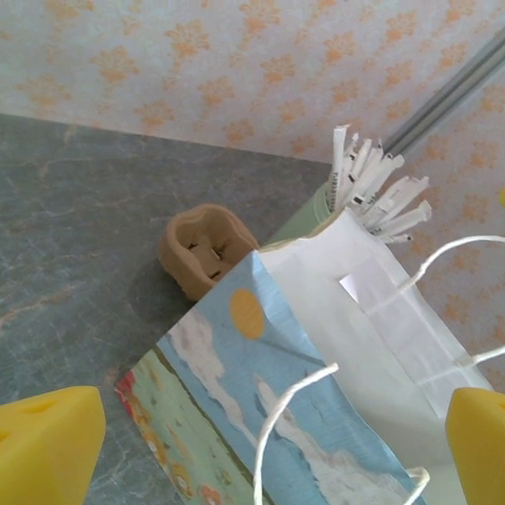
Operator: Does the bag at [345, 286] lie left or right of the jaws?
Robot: Looks like right.
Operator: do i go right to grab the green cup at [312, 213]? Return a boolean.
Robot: true
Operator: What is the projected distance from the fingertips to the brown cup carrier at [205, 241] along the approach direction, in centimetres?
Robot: The brown cup carrier at [205, 241]: 40.0 cm.
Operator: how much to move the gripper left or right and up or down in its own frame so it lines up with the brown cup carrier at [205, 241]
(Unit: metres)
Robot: You'd move 0.087 m left and 0.139 m down.
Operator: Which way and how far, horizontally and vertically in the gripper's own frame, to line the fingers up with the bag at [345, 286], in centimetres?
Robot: Aligning the claw with the bag at [345, 286] in the gripper's frame takes 5.6 cm right and 9.6 cm down.
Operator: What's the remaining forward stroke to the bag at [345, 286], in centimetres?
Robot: 21.8 cm forward.
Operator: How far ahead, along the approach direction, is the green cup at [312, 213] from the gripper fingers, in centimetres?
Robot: 41.2 cm from the fingertips.
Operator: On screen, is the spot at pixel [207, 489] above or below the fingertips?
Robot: The spot at pixel [207, 489] appears below the fingertips in the image.
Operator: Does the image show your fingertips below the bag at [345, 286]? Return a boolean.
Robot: True.
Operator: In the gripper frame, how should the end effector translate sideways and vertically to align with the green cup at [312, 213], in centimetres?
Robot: It's 4.6 cm right and 10.5 cm down in the gripper's frame.
